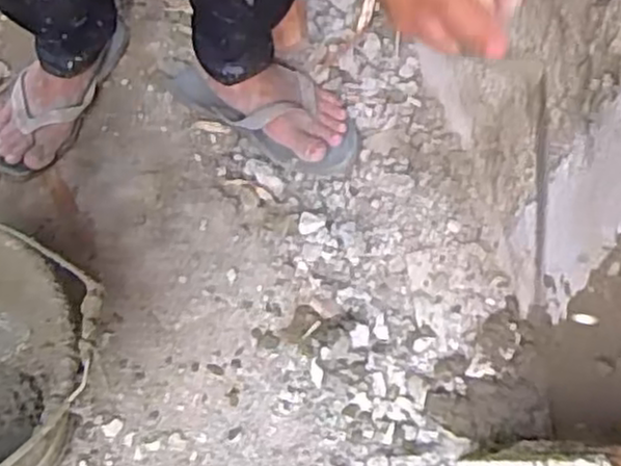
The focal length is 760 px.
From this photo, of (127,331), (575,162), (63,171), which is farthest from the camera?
(63,171)

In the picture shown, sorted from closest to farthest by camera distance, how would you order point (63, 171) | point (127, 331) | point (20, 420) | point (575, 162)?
point (575, 162) < point (20, 420) < point (127, 331) < point (63, 171)

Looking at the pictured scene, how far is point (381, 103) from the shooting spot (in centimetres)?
92.2

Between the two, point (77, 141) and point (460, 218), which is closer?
point (460, 218)

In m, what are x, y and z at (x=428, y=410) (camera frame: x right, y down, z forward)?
(0.110, 0.166, 0.758)

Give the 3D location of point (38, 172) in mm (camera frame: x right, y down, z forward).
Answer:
(-333, -74, 904)

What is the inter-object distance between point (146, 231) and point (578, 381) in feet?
1.48

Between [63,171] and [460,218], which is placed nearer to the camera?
[460,218]

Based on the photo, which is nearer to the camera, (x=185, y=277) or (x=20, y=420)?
(x=20, y=420)

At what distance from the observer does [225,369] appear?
2.579ft

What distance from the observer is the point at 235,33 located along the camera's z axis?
814 mm

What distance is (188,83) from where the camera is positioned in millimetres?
962

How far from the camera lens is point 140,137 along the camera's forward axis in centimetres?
95.4

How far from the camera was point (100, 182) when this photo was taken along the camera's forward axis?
904 mm

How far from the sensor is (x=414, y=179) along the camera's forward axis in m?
0.85

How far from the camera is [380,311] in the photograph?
0.80m

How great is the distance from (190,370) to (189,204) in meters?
0.19

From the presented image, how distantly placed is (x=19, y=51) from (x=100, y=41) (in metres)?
0.17

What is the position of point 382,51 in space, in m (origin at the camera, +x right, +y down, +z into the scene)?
(0.091, -0.231, 0.966)

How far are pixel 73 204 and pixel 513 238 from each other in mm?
493

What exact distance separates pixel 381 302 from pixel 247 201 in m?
0.19

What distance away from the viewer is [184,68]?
38.51 inches

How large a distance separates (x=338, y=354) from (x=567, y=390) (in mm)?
205
